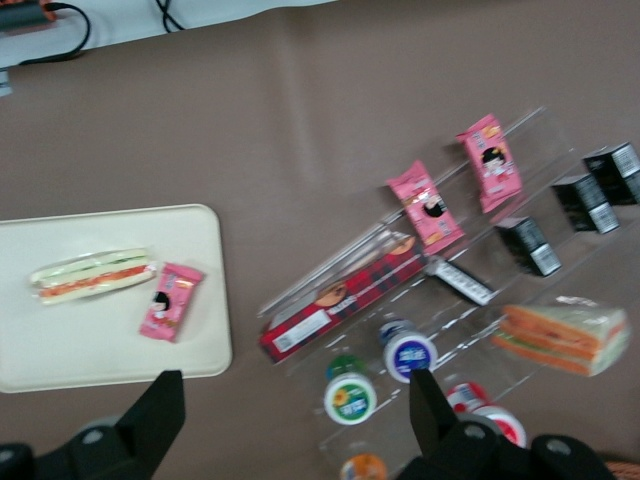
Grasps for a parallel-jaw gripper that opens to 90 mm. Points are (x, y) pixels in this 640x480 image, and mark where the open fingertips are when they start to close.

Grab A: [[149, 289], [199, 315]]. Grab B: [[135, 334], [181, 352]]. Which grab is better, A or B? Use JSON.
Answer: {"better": "A", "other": "slips"}

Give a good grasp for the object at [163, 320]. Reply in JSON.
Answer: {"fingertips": [[150, 287], [198, 315]]}

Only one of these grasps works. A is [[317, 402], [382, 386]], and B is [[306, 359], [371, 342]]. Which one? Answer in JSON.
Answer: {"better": "A", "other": "misses"}

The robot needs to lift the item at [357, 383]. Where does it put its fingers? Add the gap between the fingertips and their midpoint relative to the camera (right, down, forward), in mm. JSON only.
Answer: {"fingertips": [[316, 394], [381, 384]], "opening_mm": 79, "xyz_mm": [30, 179, 460]}

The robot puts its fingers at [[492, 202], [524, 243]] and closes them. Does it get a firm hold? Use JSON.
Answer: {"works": false, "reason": "finger_hits_object"}

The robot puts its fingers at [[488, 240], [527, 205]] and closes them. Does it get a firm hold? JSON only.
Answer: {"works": true}

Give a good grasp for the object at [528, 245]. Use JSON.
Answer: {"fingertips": [[500, 261], [546, 229]]}

